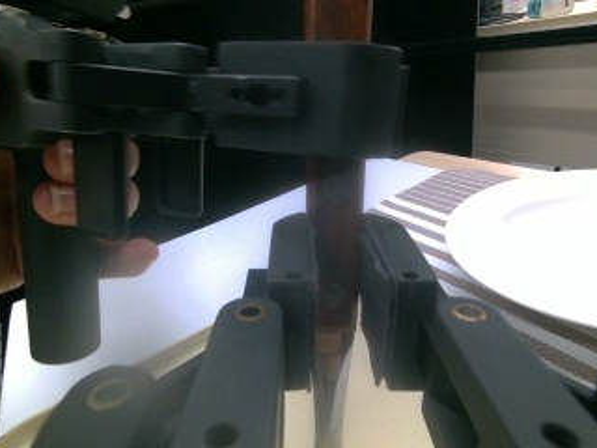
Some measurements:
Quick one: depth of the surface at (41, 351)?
178 millimeters.
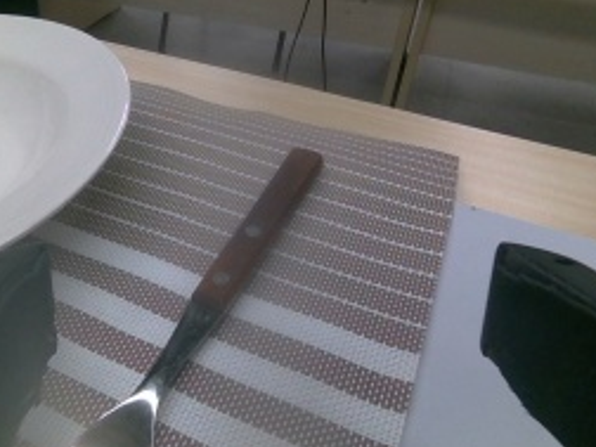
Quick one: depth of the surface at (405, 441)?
152 millimeters.
